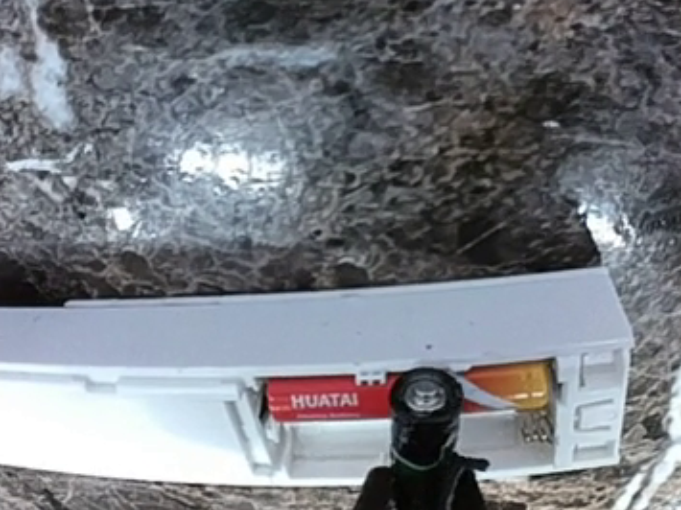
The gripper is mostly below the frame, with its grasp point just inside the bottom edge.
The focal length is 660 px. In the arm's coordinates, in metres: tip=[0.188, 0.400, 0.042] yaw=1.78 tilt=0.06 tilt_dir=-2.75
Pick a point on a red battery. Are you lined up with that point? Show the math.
Red battery: at (520, 386)
Spot straight below the gripper: (417, 492)
Error right in the image ≈ 0.016 m
Error up in the image ≈ 0.017 m
Image right, in the arm's axes = (cos(yaw), sin(yaw)) = (cos(1.78), sin(1.78)) = (-0.208, 0.978)
Image up, in the arm's axes = (-sin(yaw), cos(yaw)) = (-0.978, -0.208)
Move = error right × image right + error up × image up = 0.016 × (-0.208, 0.978) + 0.017 × (-0.978, -0.208) = (-0.020, 0.012) m
Target = tip + move = (0.188, 0.400) + (-0.020, 0.012) = (0.168, 0.412) m
Distance to move = √((-0.020)² + 0.012²) = 0.023 m
Lined up (within 0.02 m)? 0.023 ≥ 0.02, so no
